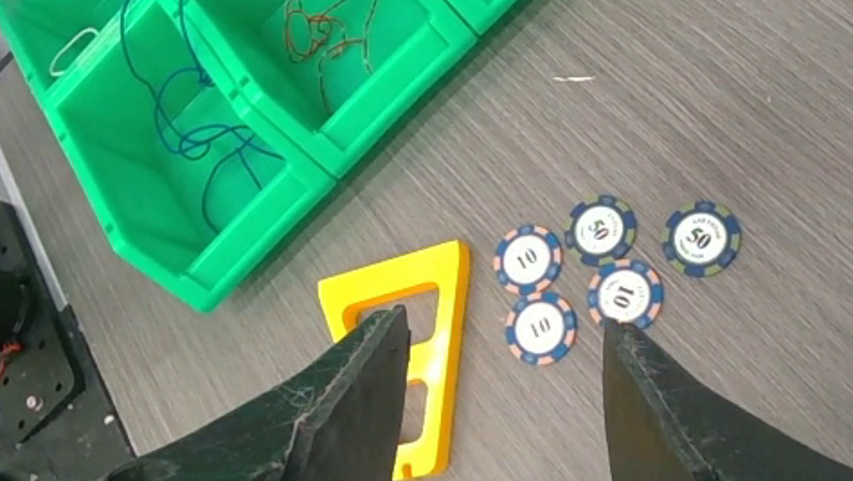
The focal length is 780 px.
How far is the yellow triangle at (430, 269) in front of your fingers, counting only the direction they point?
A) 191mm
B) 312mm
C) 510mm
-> A)
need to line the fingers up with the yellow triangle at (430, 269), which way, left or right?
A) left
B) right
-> A)
